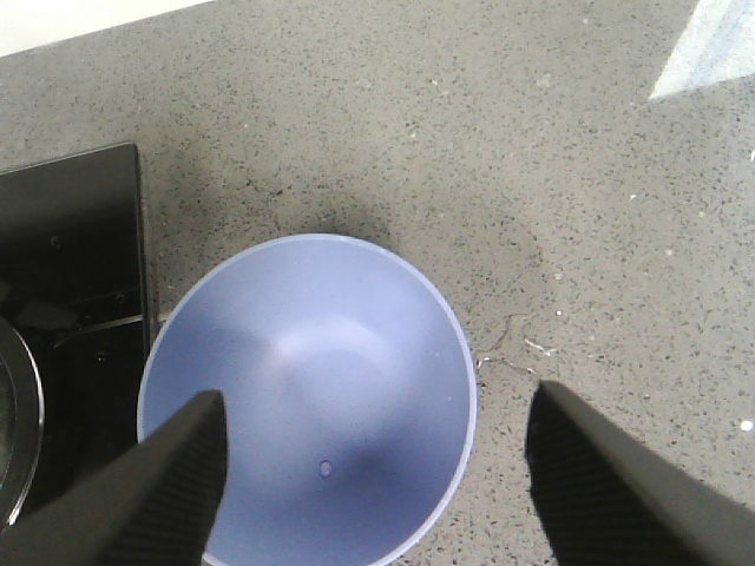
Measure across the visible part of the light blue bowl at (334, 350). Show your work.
Actual size ≈ 14.8 cm
Edges: (139, 400), (476, 400)
Apparent size = 476 − 139 = 337 px
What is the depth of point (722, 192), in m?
0.331
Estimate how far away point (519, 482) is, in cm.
29.3
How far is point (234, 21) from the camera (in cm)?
42.0
